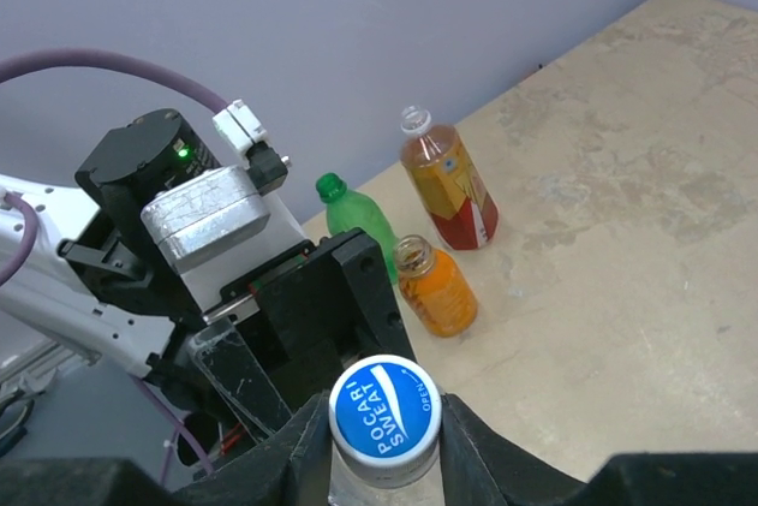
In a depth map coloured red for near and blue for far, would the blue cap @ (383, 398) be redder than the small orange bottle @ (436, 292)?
yes
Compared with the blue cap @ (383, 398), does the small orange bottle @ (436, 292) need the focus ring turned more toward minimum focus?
no
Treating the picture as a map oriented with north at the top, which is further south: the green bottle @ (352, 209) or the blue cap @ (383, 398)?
the blue cap
